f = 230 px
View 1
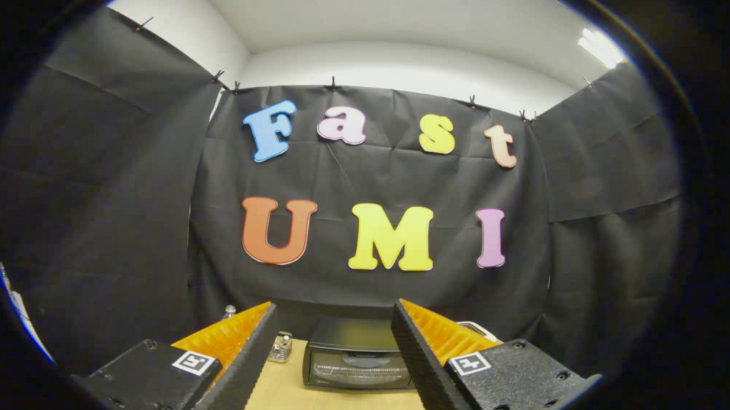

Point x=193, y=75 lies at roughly 73.6 centimeters from the camera.
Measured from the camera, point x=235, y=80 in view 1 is 154.4 centimeters away.
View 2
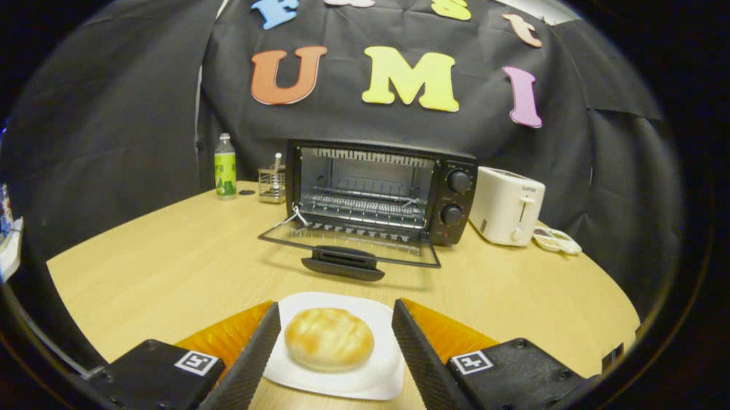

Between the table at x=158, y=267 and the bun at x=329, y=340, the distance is 30.5 centimeters.
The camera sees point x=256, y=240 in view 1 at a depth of 84.7 centimeters.
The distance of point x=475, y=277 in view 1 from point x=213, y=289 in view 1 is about 114.1 centimeters.
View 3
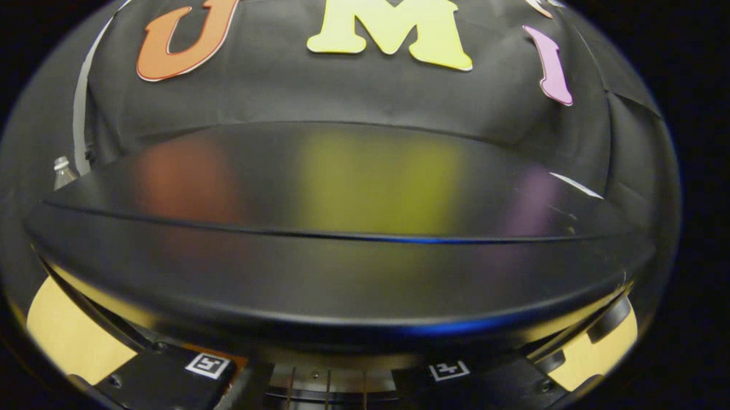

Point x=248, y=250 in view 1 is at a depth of 82.7 centimeters.
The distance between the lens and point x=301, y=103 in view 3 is 37.8 centimeters.
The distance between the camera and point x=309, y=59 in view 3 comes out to 34.8 centimeters.
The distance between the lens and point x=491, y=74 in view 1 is 151.2 centimeters.
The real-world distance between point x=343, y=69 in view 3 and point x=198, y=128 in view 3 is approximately 30.8 centimeters.
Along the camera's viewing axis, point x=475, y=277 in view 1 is 91.1 centimeters out.
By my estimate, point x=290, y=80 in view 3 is 35.7 centimeters from the camera.
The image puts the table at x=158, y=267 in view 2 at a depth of 23.9 centimeters.
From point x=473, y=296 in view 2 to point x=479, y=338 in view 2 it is 23.0 centimeters.
